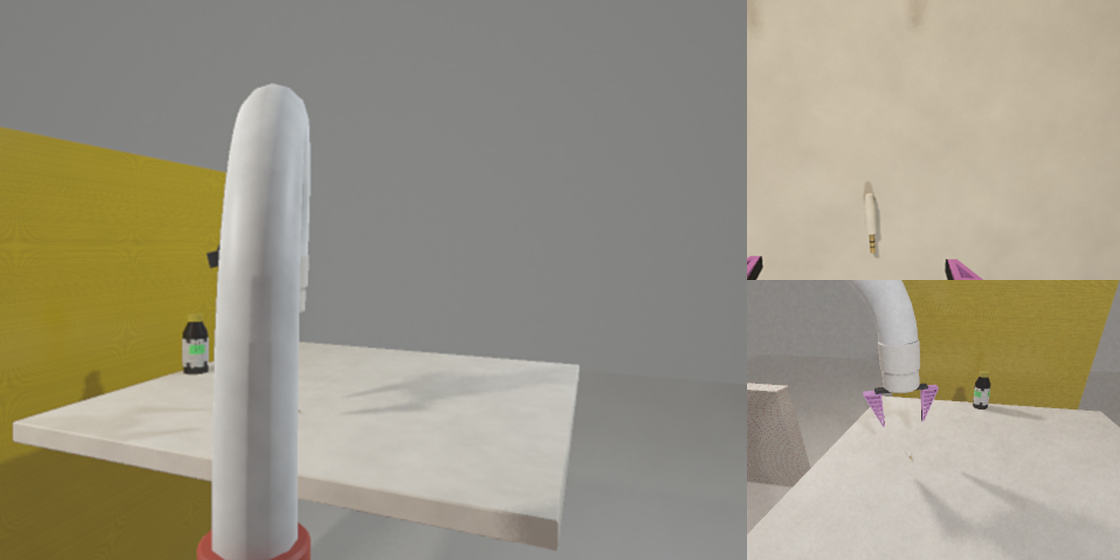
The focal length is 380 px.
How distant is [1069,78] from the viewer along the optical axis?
9.32 inches

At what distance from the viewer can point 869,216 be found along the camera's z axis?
0.739 feet

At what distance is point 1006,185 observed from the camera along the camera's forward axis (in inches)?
9.56

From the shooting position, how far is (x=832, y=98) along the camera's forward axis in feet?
0.709

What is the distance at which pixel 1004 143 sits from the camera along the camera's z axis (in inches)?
9.36

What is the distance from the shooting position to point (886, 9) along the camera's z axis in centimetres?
21.3

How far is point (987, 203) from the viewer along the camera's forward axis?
243 millimetres

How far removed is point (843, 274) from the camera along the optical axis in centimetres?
23.7
